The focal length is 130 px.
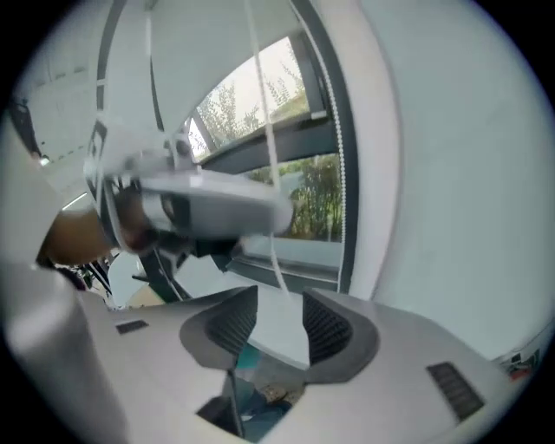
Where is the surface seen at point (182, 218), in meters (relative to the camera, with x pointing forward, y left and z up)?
(0.066, 0.057, 0.002)

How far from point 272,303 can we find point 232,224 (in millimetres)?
677

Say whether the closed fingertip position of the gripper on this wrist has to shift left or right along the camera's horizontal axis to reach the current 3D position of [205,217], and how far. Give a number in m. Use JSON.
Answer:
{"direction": "left", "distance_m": 0.034}

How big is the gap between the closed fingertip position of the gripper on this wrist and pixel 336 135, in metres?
0.31

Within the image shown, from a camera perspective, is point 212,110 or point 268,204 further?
point 212,110

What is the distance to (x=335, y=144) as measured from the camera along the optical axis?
25.2cm

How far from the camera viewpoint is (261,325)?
1.742 feet

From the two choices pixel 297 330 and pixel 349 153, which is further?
pixel 297 330

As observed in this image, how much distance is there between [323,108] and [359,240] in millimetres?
300

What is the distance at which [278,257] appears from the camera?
0.80 meters

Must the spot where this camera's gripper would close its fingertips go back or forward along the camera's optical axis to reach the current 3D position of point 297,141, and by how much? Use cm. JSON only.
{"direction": "forward", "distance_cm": 17.8}

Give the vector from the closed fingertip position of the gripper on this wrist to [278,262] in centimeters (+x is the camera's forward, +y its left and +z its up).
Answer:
(66.6, -0.1, -18.5)

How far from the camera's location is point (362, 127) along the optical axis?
16.8 cm

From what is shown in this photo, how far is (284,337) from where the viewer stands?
1.523 feet

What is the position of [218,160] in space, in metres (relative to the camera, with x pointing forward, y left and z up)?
(0.415, 0.216, 0.221)

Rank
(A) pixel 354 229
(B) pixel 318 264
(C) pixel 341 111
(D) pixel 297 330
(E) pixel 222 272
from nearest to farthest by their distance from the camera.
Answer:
1. (C) pixel 341 111
2. (A) pixel 354 229
3. (D) pixel 297 330
4. (B) pixel 318 264
5. (E) pixel 222 272

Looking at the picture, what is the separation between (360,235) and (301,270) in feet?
1.57

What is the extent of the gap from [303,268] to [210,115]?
98.0cm

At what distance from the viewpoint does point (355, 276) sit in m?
0.32

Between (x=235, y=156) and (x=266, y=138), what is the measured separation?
0.13m

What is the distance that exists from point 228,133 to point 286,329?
99.1cm

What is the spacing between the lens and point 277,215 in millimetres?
75

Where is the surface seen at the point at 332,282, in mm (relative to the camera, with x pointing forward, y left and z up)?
(578, -256, -288)

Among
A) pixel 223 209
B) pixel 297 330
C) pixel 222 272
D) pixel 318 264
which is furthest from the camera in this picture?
pixel 222 272

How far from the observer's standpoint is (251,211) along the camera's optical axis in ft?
0.23

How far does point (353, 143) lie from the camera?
0.20 metres
